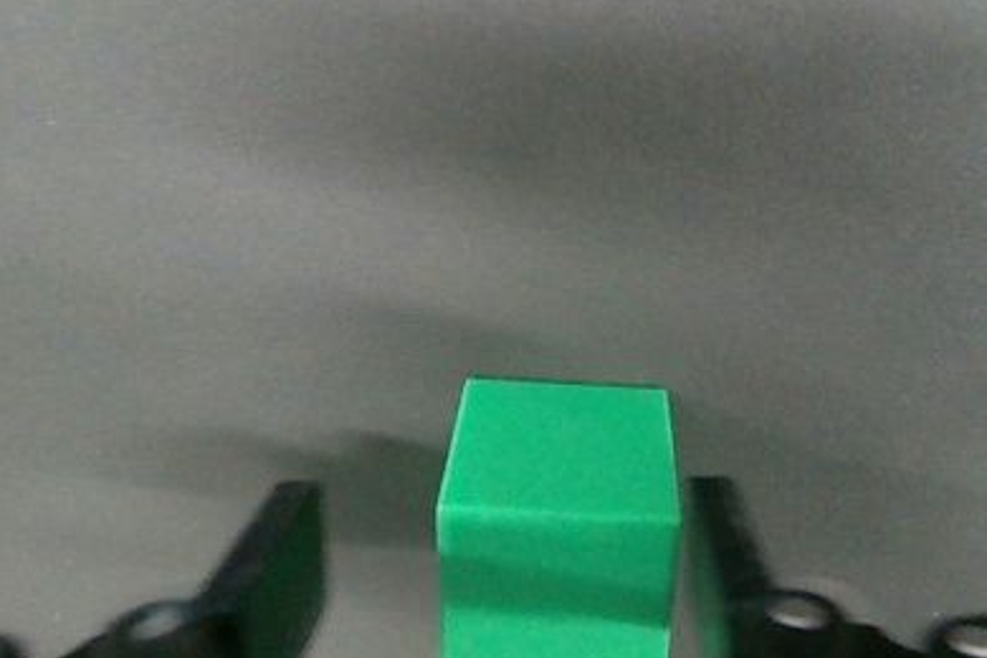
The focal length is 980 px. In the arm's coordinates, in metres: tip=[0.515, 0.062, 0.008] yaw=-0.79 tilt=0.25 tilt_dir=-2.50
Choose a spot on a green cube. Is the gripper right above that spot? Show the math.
Green cube: at (558, 502)
Where the gripper would land: (508, 568)
Error right in the image ≈ 0.009 m
Error up in the image ≈ 0.025 m
Image right, in the arm's axes = (cos(yaw), sin(yaw)) = (cos(-0.79), sin(-0.79)) = (0.704, -0.710)
Image up, in the arm's axes = (-sin(yaw), cos(yaw)) = (0.710, 0.704)
Move = error right × image right + error up × image up = 0.009 × (0.704, -0.710) + 0.025 × (0.710, 0.704) = (0.024, 0.011) m
New position = tip + move = (0.515, 0.062) + (0.024, 0.011) = (0.539, 0.073) m
Distance to move = √(0.024² + 0.011²) = 0.026 m
Lined up (within 0.02 m)? 0.026 ≥ 0.02, so no
